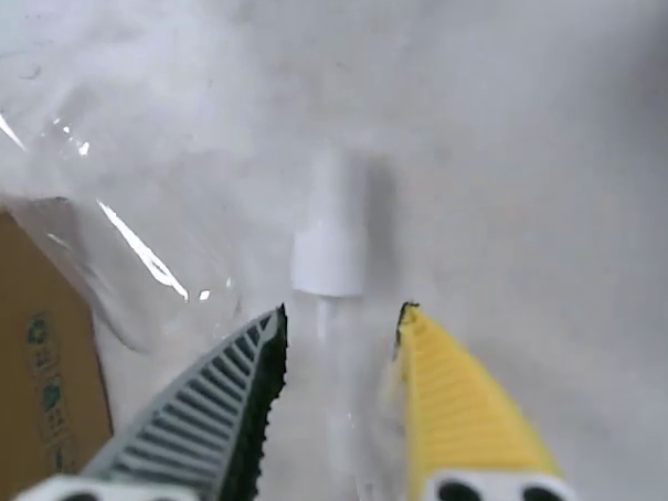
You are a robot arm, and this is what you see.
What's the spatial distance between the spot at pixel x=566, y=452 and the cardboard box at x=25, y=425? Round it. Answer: 18 centimeters
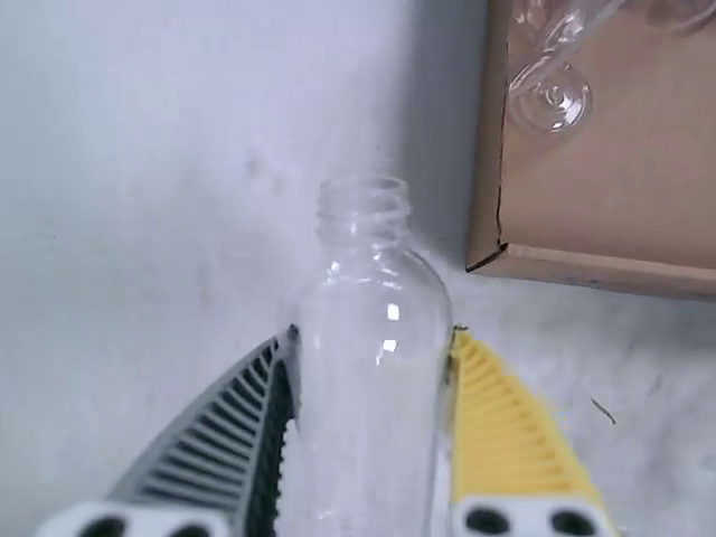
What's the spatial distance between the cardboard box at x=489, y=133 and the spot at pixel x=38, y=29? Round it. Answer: 21 centimeters
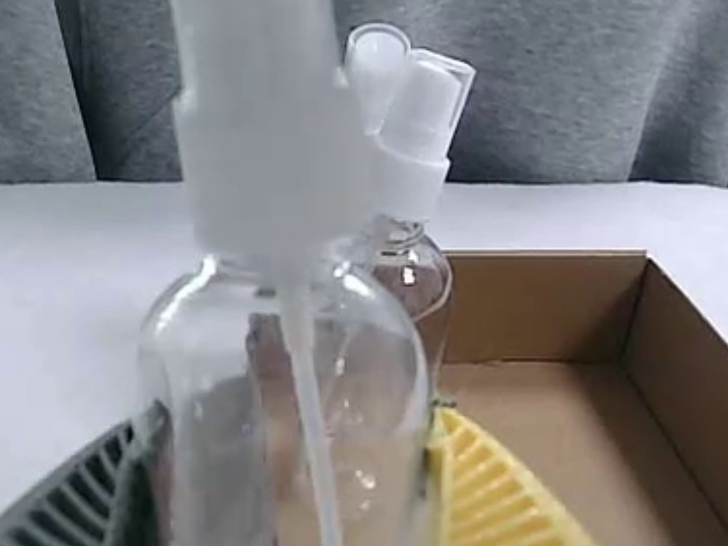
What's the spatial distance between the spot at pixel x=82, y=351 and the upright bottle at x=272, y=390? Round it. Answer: 29 centimeters
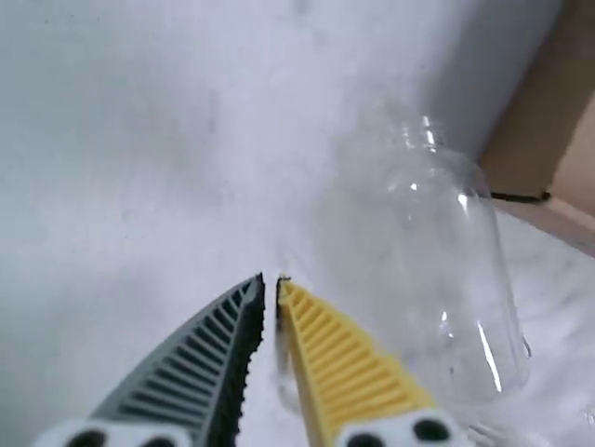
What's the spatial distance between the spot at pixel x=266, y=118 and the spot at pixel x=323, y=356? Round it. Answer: 10 centimeters
